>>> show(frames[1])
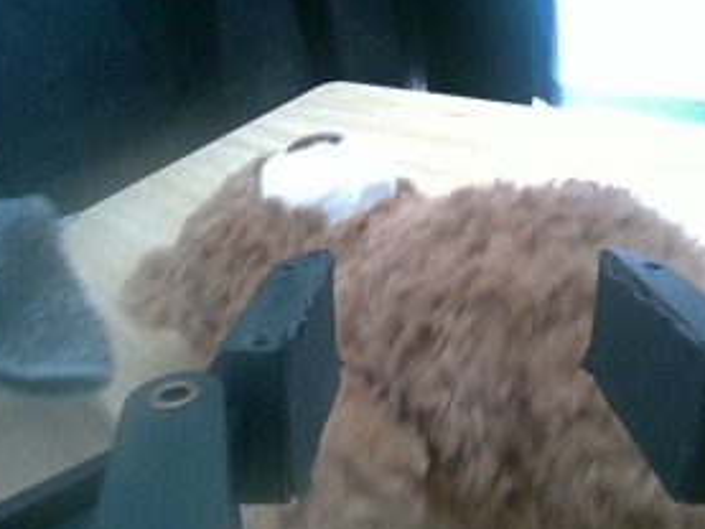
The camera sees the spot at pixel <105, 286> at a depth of 17.0 inches.
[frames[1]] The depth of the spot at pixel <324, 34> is 56.7 inches.
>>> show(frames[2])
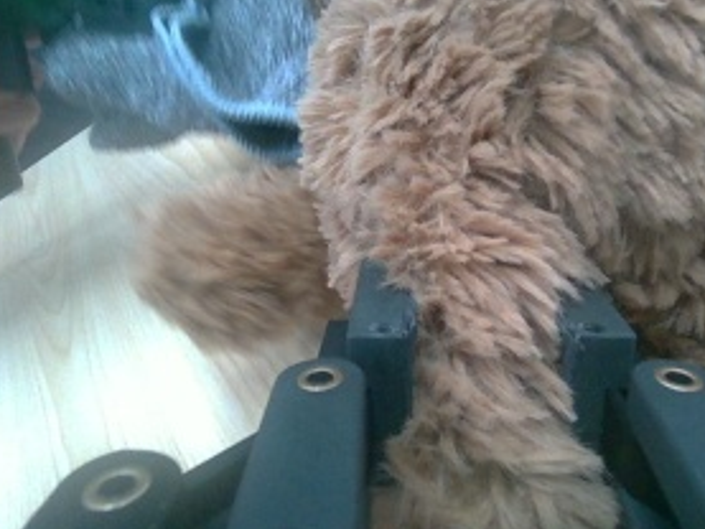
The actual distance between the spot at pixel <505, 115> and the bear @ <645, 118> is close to 0.8 inches.
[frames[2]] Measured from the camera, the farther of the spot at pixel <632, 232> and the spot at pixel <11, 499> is the spot at pixel <11, 499>.
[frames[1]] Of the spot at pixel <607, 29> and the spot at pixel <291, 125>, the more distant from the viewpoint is the spot at pixel <607, 29>.
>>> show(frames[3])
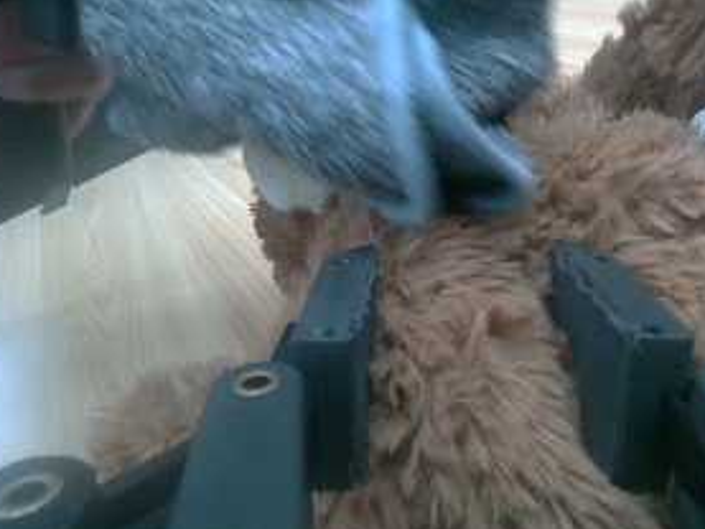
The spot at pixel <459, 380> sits 3.3 inches from the camera.
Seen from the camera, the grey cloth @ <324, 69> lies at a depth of 4.8 inches.
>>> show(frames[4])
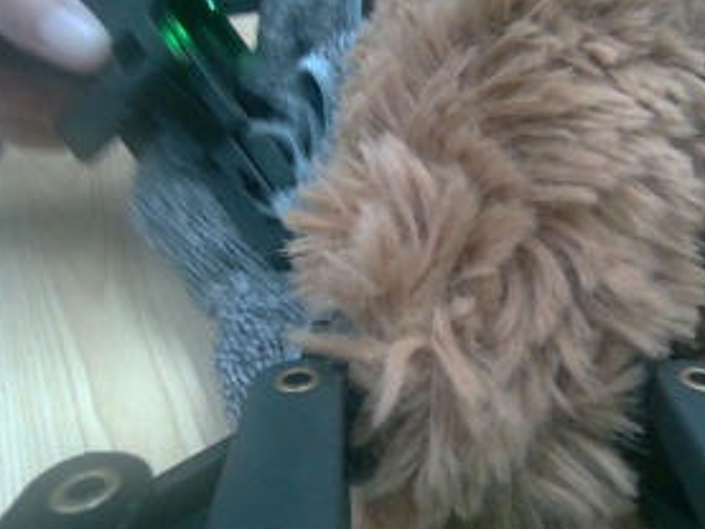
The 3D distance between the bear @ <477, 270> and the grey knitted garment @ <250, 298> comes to 4.2 inches.
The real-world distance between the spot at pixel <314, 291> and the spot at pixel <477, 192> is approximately 1.0 inches.
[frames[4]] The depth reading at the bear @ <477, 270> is 2.8 inches.
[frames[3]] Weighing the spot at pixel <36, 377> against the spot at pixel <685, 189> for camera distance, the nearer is the spot at pixel <685, 189>.
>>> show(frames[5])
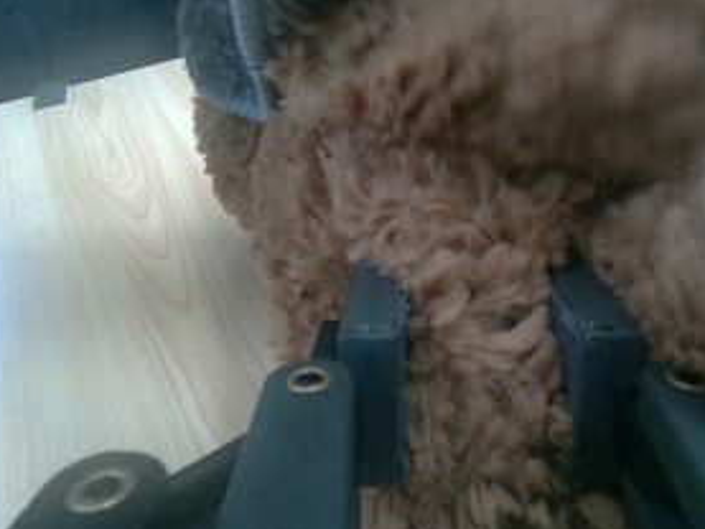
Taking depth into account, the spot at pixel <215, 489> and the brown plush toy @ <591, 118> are 3.0 inches apart.
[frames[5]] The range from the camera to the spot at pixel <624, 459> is 2.8 inches.
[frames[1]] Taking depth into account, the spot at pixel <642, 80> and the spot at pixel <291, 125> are 61.2 inches apart.
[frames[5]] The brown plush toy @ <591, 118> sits 3.4 inches from the camera.
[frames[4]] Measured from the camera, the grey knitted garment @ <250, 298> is 6.6 inches away.
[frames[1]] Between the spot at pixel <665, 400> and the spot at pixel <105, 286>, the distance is 16.7 inches.
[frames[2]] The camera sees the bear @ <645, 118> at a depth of 3.1 inches.
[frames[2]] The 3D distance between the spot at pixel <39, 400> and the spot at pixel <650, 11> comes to 11.2 inches.
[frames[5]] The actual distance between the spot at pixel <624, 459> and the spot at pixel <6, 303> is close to 10.2 inches.
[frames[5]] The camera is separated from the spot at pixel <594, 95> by 3.3 inches.
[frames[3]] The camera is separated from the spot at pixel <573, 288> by 3.4 inches.
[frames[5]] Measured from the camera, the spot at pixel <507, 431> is 3.0 inches away.
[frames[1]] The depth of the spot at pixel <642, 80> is 66.8 inches.
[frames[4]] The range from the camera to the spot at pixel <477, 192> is 2.9 inches.
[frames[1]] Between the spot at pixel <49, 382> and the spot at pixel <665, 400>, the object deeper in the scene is the spot at pixel <49, 382>.
